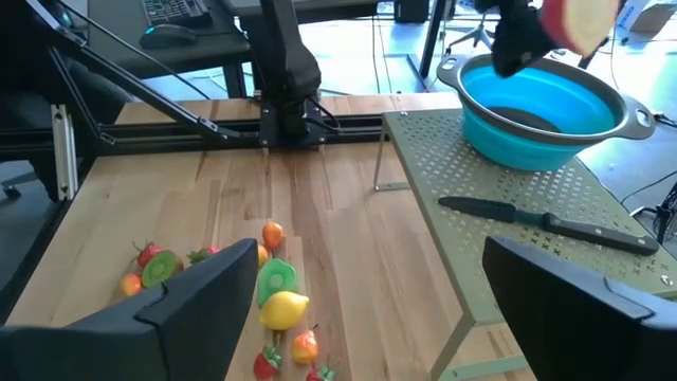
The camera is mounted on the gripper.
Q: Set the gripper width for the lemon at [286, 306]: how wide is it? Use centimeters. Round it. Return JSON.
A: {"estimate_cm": 5}
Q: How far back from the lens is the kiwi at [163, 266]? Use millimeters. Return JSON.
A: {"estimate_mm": 434}
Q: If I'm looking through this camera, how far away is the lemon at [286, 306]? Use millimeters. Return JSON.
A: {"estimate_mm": 406}
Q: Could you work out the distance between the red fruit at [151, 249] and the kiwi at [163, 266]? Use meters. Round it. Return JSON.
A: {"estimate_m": 0.04}
